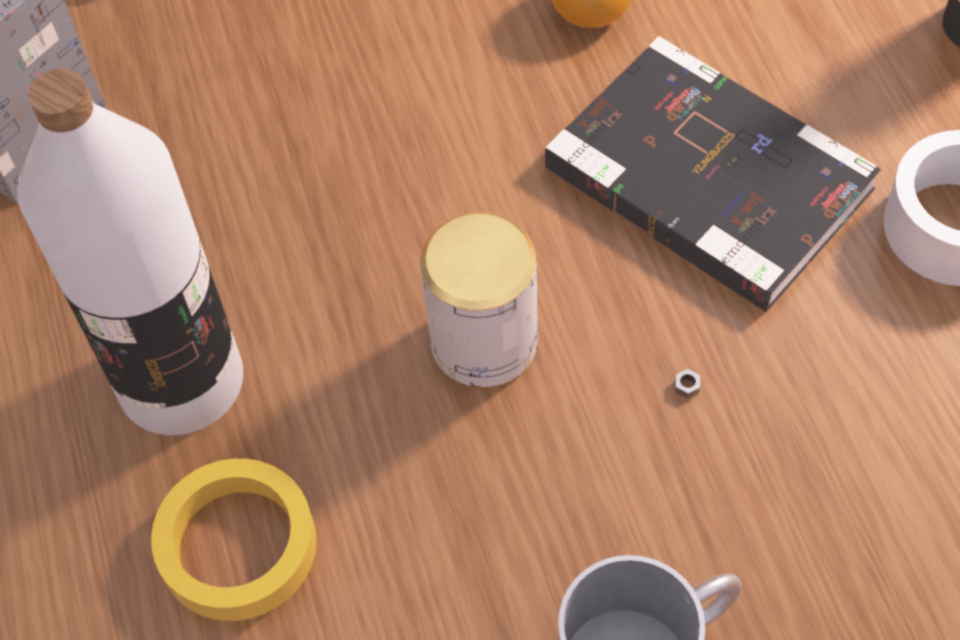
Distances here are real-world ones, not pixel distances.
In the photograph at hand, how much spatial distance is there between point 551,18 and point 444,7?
0.284 ft

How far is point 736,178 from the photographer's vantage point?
1.111 meters

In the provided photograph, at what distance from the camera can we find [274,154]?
1168mm

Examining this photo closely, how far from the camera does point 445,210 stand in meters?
1.135

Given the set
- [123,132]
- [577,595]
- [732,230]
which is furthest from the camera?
[732,230]

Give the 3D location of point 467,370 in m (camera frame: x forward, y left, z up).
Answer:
(1.036, 0.008, -0.034)

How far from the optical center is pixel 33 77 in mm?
1093

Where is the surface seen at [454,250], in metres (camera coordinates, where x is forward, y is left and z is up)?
(0.985, 0.016, 0.044)

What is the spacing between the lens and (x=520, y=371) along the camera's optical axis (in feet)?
3.459

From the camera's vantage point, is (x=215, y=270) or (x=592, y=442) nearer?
(x=592, y=442)

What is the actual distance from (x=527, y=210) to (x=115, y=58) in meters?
0.359

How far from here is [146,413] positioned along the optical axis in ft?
3.364

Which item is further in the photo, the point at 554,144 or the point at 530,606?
the point at 554,144

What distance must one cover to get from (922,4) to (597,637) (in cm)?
58.5

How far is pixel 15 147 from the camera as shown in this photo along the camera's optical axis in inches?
43.96

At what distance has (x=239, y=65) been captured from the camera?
3.985ft

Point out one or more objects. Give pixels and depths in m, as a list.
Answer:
- nut [690,377]: 1.051 m
- can [480,298]: 0.966 m
